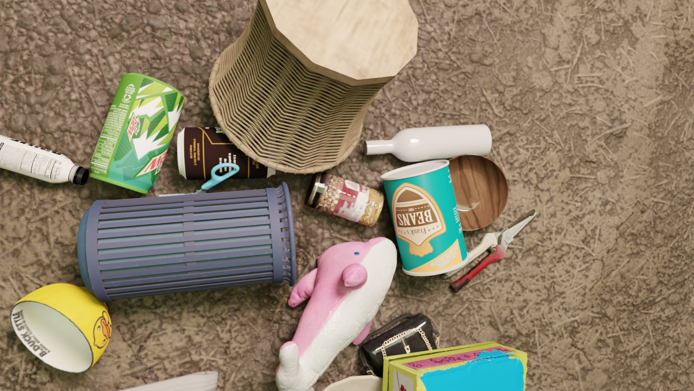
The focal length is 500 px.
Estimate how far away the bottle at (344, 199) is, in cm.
73.2
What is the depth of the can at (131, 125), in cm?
66.0
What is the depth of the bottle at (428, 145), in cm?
76.8
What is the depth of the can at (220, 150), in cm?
69.1
